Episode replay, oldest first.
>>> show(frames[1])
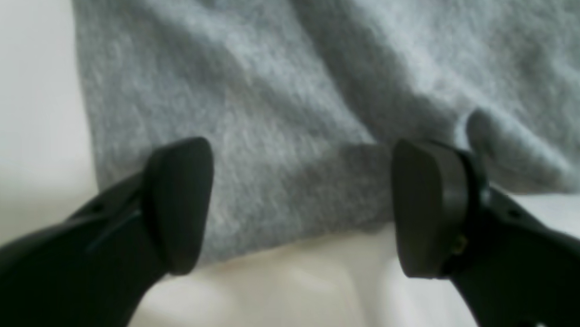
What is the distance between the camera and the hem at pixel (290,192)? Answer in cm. 12.6 centimeters
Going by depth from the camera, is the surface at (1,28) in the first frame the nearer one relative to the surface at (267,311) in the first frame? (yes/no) no
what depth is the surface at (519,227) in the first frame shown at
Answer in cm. 6.1 centimeters
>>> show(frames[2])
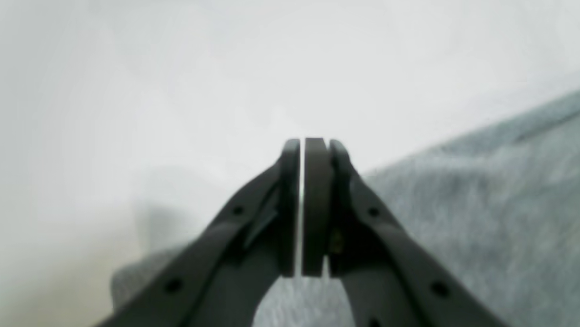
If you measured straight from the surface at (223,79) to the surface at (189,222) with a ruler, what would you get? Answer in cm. 9.6 centimeters
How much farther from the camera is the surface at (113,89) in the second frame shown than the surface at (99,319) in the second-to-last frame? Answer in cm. 16.7 centimeters
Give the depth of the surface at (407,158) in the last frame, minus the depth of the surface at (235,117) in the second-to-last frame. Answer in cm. 3.7 centimeters
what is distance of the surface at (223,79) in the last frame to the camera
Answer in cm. 21.9 centimeters
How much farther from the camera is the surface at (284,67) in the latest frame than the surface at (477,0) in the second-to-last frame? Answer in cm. 9.1 centimeters
